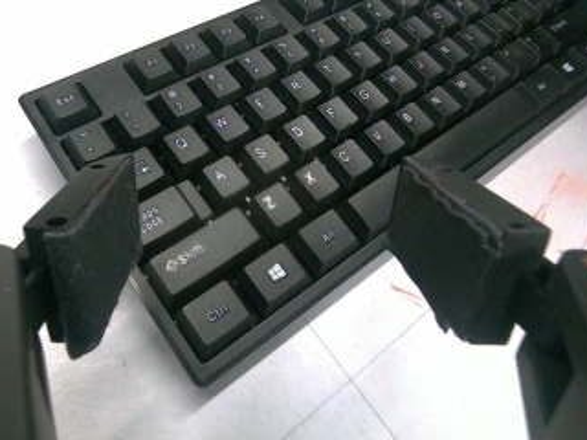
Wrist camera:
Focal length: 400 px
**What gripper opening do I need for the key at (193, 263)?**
17 millimetres

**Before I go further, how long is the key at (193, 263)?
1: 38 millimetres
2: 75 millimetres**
1

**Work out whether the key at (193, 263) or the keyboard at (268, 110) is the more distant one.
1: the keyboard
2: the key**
1

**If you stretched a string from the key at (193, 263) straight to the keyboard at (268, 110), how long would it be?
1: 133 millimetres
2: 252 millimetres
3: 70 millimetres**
3

